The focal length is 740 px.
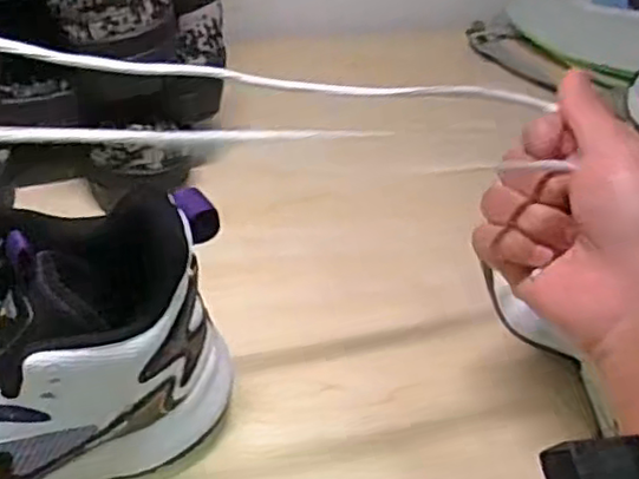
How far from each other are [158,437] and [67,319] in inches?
3.49

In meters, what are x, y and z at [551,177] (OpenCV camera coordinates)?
(0.103, -0.029, 0.379)

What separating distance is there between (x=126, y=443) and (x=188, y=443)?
4.0cm

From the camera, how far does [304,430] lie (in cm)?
42.2

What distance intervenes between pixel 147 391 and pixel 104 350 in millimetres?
45

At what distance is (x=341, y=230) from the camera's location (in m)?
0.539

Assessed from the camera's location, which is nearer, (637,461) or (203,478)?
(637,461)

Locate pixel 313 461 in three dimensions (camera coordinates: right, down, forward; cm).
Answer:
(-0.7, 11.9, 40.8)

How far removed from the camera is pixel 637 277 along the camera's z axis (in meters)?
0.350

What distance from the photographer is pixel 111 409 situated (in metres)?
0.328

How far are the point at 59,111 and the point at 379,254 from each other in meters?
0.242

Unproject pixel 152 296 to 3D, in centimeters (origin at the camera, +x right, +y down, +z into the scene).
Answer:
(-7.5, 2.6, 32.4)

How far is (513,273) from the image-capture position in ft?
1.301

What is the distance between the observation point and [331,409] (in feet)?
1.432

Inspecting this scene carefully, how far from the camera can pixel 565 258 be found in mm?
373

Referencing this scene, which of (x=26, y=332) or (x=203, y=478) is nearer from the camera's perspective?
(x=26, y=332)

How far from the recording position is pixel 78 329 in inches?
12.48

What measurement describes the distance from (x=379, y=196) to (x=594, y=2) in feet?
1.293

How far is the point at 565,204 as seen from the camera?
1.228 feet

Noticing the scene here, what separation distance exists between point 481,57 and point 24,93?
452mm
